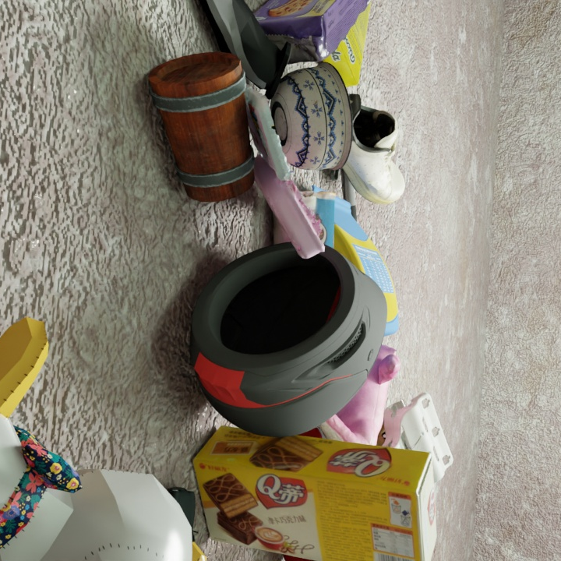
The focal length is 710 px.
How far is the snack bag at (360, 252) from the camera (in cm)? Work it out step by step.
Endpoints: (312, 187), (398, 329)
True size: about 22.9 cm
Apparent size = sqrt((398 - 312)^2 + (329 - 187)^2) = 166 px
Depth = focal length * true size / apparent size = 710 * 22.9 / 166 = 97.9 cm
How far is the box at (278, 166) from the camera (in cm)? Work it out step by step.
Endpoints: (246, 87), (318, 254)
True size: about 17.9 cm
Apparent size = sqrt((318 - 246)^2 + (254 - 87)^2) = 182 px
Depth = focal length * true size / apparent size = 710 * 17.9 / 182 = 69.8 cm
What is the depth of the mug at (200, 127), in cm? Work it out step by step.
Endpoints: (191, 55), (220, 201)
True size: about 13.6 cm
Apparent size = sqrt((220 - 191)^2 + (201 - 55)^2) = 149 px
Depth = focal length * true size / apparent size = 710 * 13.6 / 149 = 64.8 cm
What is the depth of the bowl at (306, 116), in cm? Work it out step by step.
Endpoints: (319, 63), (319, 170)
True size: about 11.5 cm
Apparent size = 170 - 63 = 107 px
Depth = focal length * true size / apparent size = 710 * 11.5 / 107 = 76.3 cm
